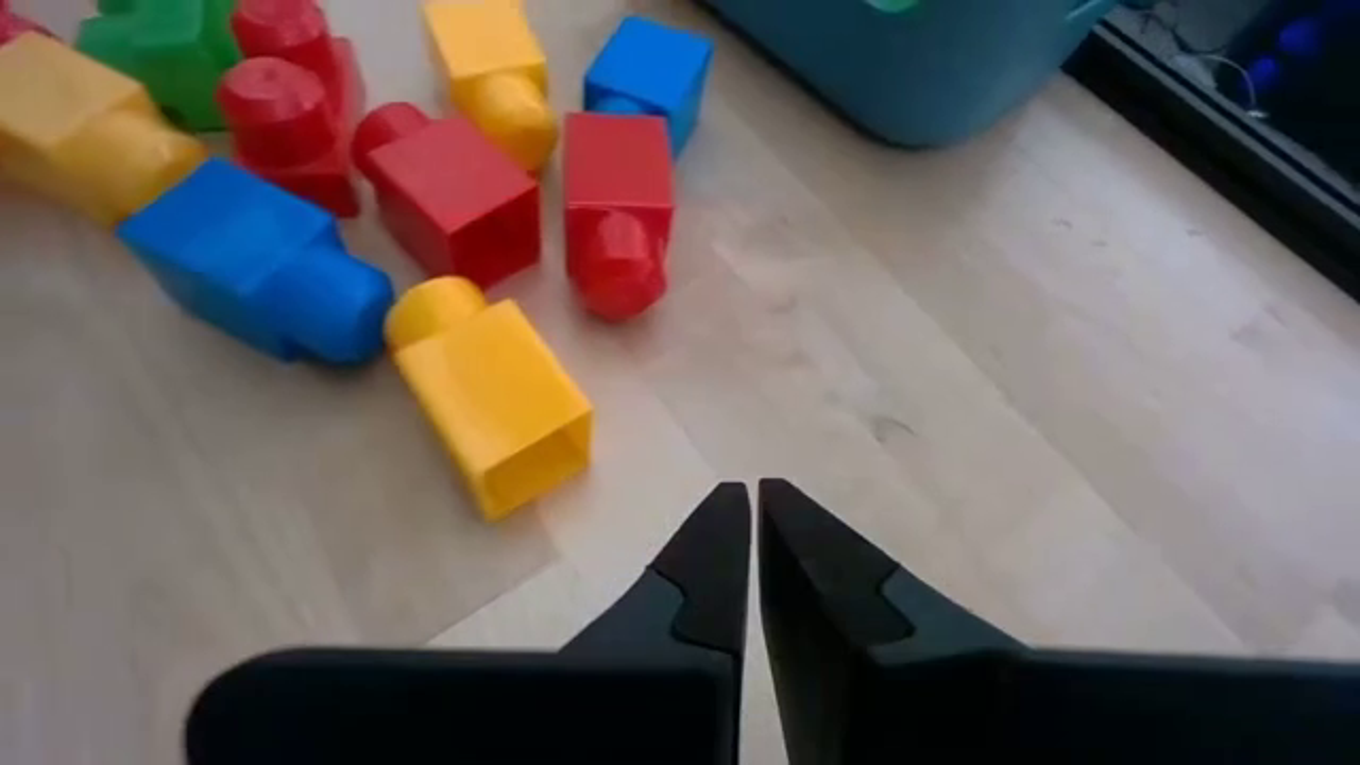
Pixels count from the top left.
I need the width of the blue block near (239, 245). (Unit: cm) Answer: 4.0 cm.
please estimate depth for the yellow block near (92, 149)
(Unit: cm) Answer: 18.1 cm.
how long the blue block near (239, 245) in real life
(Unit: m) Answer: 0.062 m.
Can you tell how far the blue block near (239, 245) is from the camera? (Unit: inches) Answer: 6.6 in.
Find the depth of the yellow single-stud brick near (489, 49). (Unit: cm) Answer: 21.5 cm.
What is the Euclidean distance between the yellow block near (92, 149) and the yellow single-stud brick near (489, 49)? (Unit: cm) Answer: 11.1 cm.
